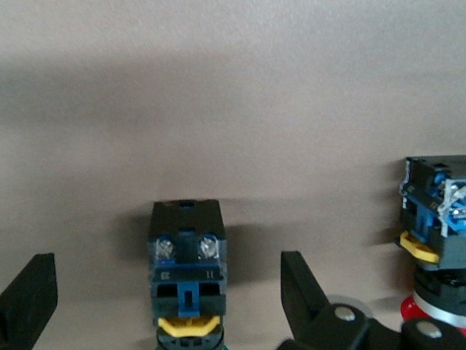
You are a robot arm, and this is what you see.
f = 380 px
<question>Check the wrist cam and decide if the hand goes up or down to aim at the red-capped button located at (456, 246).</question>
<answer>up</answer>
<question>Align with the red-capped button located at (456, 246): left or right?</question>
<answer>right</answer>
